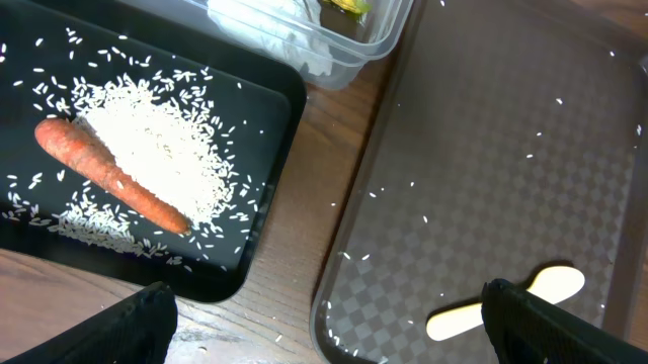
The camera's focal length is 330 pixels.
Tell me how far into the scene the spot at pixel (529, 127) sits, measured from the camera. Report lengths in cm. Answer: 32.6 cm
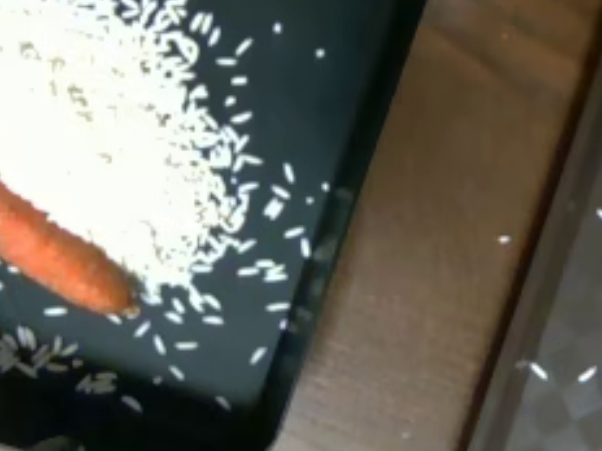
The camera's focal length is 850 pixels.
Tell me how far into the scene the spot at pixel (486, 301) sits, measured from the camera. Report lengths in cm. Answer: 28.4 cm
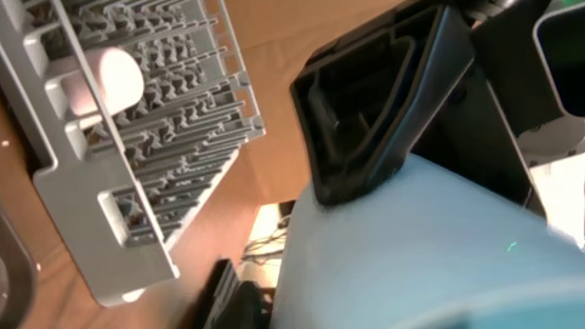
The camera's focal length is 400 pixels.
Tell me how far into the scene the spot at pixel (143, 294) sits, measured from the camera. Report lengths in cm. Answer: 49.1 cm
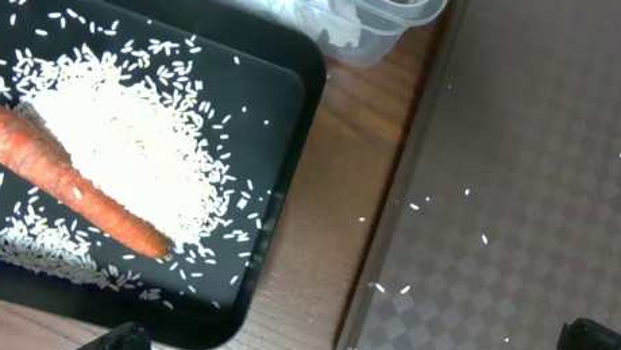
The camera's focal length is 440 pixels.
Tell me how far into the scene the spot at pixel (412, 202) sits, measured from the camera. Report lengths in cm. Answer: 28.9 cm
